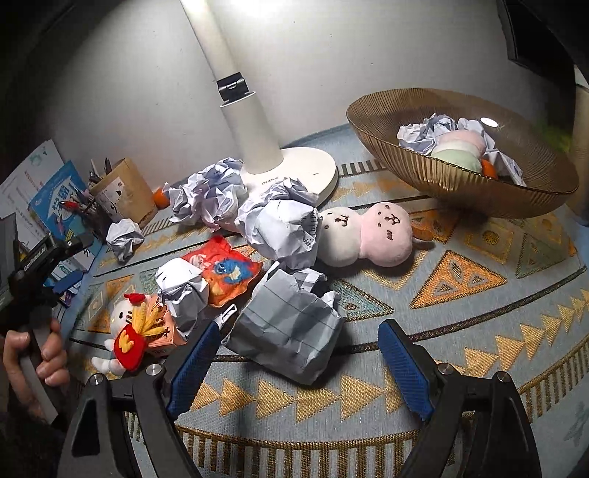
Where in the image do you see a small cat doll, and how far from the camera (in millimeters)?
[125,327], 143 millimeters

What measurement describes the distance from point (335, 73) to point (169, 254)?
0.324 m

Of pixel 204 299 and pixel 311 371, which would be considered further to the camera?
pixel 204 299

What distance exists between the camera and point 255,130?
0.740ft

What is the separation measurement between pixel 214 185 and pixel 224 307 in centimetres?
11.7

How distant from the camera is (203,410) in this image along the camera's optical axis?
0.125m

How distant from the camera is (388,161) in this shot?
6.15 inches

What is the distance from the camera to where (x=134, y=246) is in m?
0.299

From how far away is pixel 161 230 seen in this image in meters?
0.296

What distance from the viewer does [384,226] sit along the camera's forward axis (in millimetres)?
145

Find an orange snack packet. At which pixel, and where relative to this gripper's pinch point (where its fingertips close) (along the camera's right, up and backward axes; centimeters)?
(225,276), offset (-5.7, 2.4, -3.9)

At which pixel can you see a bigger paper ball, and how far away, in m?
(280,228), 0.120 m

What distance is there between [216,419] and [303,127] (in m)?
0.357

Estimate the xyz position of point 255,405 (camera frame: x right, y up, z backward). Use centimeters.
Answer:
(-2.7, -9.3, -12.2)

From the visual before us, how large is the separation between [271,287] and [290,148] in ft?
0.829

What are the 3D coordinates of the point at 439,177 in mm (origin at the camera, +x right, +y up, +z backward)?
(91, 54, -118)

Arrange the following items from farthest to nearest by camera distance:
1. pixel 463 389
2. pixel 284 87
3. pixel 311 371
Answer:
1. pixel 284 87
2. pixel 311 371
3. pixel 463 389

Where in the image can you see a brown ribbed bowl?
(442,177)

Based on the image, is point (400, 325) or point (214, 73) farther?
point (214, 73)

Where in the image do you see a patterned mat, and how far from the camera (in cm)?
(479, 331), 10.7 cm

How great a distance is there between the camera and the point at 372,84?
0.235 meters

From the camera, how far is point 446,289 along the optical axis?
0.436ft
